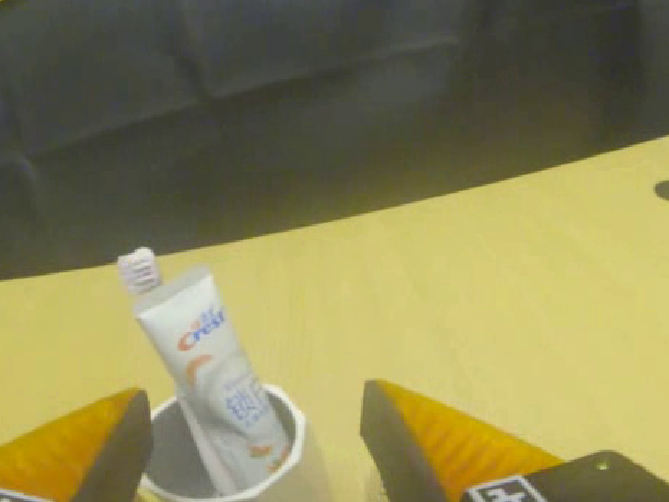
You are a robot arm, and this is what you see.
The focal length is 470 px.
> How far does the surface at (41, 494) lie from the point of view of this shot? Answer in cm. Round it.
8
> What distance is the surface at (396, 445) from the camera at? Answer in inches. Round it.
5
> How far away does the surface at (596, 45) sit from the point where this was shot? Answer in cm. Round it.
49
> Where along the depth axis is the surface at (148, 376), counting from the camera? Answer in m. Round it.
0.31
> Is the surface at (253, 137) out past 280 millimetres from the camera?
Yes
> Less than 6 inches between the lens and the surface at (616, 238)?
No
